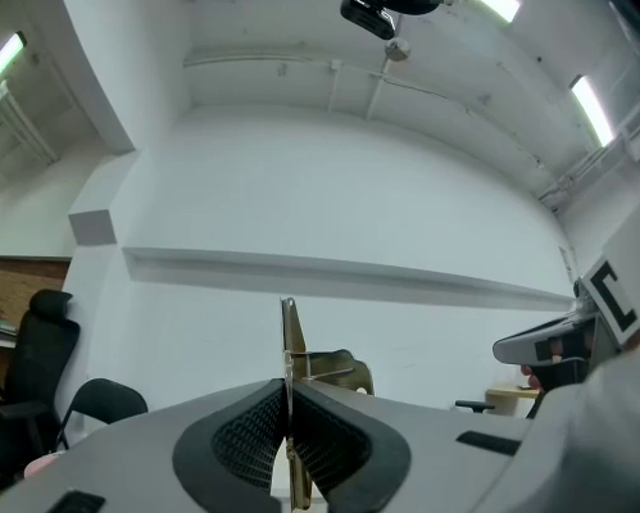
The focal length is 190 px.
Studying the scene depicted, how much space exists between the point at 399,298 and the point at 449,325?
1.360 ft

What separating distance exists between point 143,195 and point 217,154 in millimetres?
580

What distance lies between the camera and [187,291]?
0.89m

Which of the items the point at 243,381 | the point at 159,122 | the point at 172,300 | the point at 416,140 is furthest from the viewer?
the point at 416,140

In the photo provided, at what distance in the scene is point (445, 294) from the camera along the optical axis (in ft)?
4.01

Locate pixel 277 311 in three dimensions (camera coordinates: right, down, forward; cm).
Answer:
(-21.5, 28.2, 95.3)

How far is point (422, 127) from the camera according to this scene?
6.078 ft

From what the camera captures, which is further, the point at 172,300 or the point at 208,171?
the point at 208,171

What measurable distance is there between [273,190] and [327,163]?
0.46 m

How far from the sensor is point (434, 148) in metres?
1.80

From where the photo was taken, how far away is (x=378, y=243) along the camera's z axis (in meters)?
1.07

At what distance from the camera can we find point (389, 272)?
3.661 ft

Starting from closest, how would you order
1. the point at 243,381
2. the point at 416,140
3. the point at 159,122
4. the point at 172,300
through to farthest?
the point at 243,381, the point at 172,300, the point at 159,122, the point at 416,140

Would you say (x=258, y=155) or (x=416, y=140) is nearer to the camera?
(x=258, y=155)

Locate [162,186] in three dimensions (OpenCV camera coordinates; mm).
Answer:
(-995, -497, 986)

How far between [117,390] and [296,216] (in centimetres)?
121.2

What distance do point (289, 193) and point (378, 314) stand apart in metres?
0.87

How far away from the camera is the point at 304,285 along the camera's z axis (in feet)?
3.44

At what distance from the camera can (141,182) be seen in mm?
897

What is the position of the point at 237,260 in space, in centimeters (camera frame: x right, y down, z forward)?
(-43.8, 1.8, 97.6)

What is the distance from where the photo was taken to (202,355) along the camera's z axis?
765 mm

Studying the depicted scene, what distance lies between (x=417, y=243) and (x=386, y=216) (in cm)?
24.1
